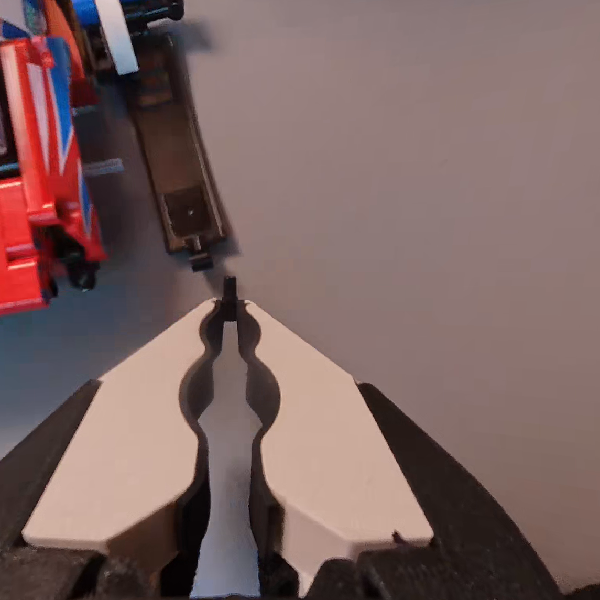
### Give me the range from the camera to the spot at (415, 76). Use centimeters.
about 19.3 cm

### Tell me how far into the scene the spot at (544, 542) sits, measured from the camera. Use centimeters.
about 17.8 cm

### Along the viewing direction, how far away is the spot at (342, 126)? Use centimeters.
about 18.6 cm

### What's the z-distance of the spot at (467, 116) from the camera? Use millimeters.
about 195 mm

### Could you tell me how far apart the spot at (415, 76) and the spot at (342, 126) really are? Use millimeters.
about 36 mm

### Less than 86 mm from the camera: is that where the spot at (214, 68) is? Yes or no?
no

